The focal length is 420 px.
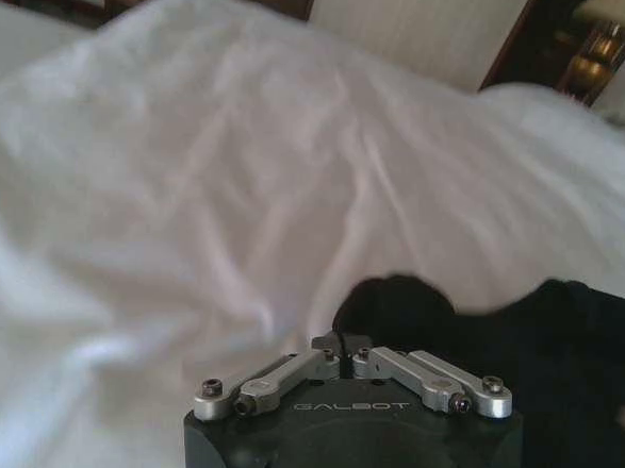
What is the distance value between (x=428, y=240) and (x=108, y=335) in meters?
0.292

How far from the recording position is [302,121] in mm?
555

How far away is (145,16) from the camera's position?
30.90 inches

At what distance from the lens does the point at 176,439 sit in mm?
174

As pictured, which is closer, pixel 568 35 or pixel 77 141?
pixel 77 141

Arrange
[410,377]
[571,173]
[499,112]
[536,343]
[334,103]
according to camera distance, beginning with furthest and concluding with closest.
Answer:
[499,112] → [571,173] → [334,103] → [536,343] → [410,377]

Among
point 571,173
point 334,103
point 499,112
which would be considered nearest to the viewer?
point 334,103

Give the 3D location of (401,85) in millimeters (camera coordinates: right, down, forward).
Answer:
(211, -350, 994)

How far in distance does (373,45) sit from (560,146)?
235.1 cm

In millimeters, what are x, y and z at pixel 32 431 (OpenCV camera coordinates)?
(-110, 78, 162)

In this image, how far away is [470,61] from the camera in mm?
3264

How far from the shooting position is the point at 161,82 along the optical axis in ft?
1.711

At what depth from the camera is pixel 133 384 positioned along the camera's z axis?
18.9cm

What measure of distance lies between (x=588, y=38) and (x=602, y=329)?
245.2cm

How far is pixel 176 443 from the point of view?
173mm

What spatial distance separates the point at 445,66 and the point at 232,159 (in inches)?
130.21

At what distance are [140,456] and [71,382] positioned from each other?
0.046m

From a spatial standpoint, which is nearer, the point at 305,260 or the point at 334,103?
the point at 305,260

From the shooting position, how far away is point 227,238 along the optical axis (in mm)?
301

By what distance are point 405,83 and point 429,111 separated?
0.683 ft

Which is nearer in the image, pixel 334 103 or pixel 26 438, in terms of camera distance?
pixel 26 438

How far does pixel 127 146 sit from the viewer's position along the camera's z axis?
35.3cm

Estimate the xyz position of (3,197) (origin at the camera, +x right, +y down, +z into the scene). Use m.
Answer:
(-0.189, -0.022, 0.257)
